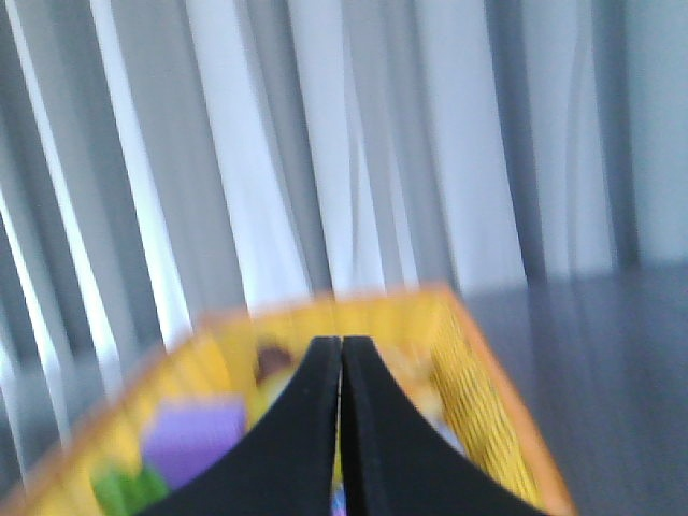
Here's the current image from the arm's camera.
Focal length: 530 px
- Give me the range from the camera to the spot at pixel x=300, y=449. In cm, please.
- about 7.0 centimetres
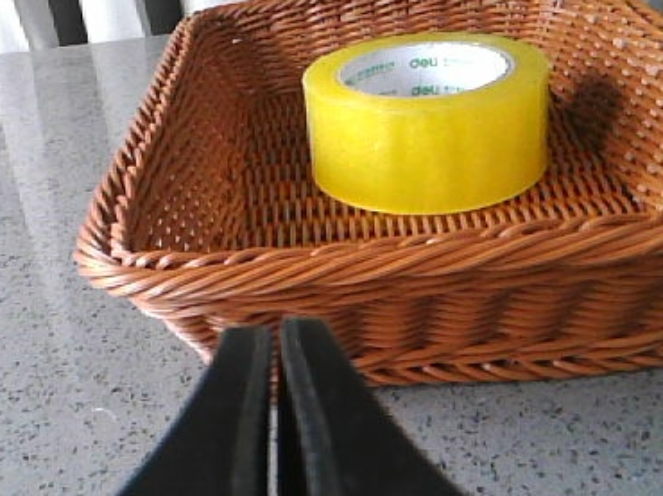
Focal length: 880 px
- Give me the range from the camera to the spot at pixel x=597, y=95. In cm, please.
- about 44.1 centimetres
